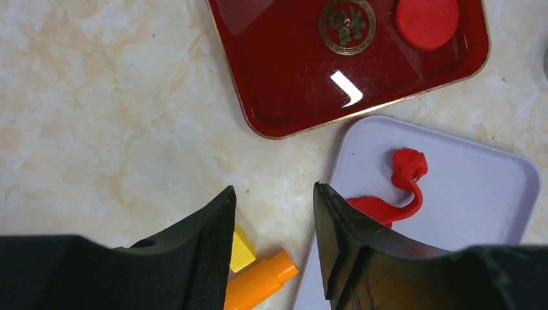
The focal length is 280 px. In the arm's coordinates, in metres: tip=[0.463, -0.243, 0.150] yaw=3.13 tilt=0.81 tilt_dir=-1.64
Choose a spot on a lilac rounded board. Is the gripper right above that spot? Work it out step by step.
Lilac rounded board: at (480, 184)
Spot straight below the gripper: (270, 166)
Error right in the picture ≈ 0.225 m
Error up in the picture ≈ -0.019 m
Picture right, in the arm's axes = (cos(yaw), sin(yaw)) = (cos(3.13), sin(3.13)) = (-1.000, 0.012)
Picture up, in the arm's axes = (-sin(yaw), cos(yaw)) = (-0.012, -1.000)
Move = error right × picture right + error up × picture up = 0.225 × (-1.000, 0.012) + (-0.019) × (-0.012, -1.000) = (-0.225, 0.022) m
Goal = tip + move = (0.463, -0.243) + (-0.225, 0.022) = (0.238, -0.221) m
Distance to move = √((-0.225)² + 0.022²) = 0.226 m
Lined up (within 0.02 m)? 0.226 ≥ 0.02, so no
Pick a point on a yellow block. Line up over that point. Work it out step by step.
Yellow block: at (244, 256)
Spot straight below the gripper: (270, 166)
Error right in the picture ≈ -0.024 m
Error up in the picture ≈ -0.081 m
Picture right, in the arm's axes = (cos(yaw), sin(yaw)) = (cos(3.13), sin(3.13)) = (-1.000, 0.012)
Picture up, in the arm's axes = (-sin(yaw), cos(yaw)) = (-0.012, -1.000)
Move = error right × picture right + error up × picture up = -0.024 × (-1.000, 0.012) + (-0.081) × (-0.012, -1.000) = (0.025, 0.081) m
Goal = tip + move = (0.463, -0.243) + (0.025, 0.081) = (0.488, -0.162) m
Distance to move = √(0.025² + 0.081²) = 0.085 m
Lined up already (within 0.02 m)? 0.085 ≥ 0.02, so no
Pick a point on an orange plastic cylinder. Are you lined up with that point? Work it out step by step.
Orange plastic cylinder: at (259, 282)
Spot straight below the gripper: (270, 166)
Error right in the picture ≈ -0.011 m
Error up in the picture ≈ -0.106 m
Picture right, in the arm's axes = (cos(yaw), sin(yaw)) = (cos(3.13), sin(3.13)) = (-1.000, 0.012)
Picture up, in the arm's axes = (-sin(yaw), cos(yaw)) = (-0.012, -1.000)
Move = error right × picture right + error up × picture up = -0.011 × (-1.000, 0.012) + (-0.106) × (-0.012, -1.000) = (0.012, 0.106) m
Goal = tip + move = (0.463, -0.243) + (0.012, 0.106) = (0.475, -0.137) m
Distance to move = √(0.012² + 0.106²) = 0.107 m
Lined up (within 0.02 m)? 0.107 ≥ 0.02, so no
